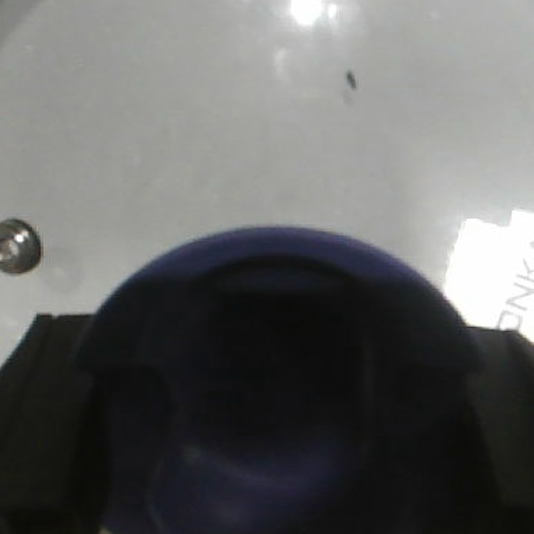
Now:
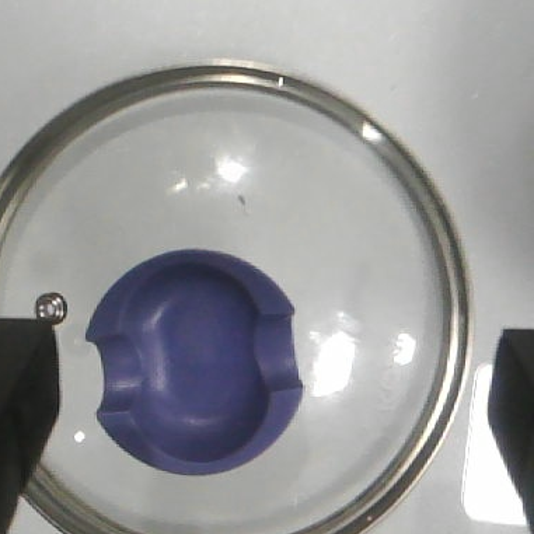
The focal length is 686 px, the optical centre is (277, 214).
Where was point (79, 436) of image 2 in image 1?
hidden
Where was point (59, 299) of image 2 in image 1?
[26, 231]
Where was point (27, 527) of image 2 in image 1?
out of view
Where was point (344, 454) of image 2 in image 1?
hidden
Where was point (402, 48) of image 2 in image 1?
out of view
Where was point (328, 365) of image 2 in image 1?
hidden
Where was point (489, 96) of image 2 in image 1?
out of view
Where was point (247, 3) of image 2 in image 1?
out of view
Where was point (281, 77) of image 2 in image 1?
out of view
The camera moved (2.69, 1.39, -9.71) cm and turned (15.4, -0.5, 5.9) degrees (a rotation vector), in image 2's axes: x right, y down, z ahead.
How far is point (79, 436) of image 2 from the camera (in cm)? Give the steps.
Match in image 1: hidden, so can't triangulate
Depth ≈ 24.0 cm
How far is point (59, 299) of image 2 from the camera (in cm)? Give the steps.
Match in image 1: (26, 231)
Lens distortion: small
Corrected for the turn = (26, 231) rotated by (-15.4, 0.5, -5.9) degrees = (34, 448)
Shift in y = 448 − 299 = 149 px
Pixels from centre = 448 − 214 = 234 px
Depth = (focal length × move down − pixels from centre × move ahead) ÷ shift = (686 × 1.39 − 234 × (-9.71)) ÷ 149 = (953.54 − (-2272.14)) ÷ 149 = 3225.68 ÷ 149 = 21.6 cm
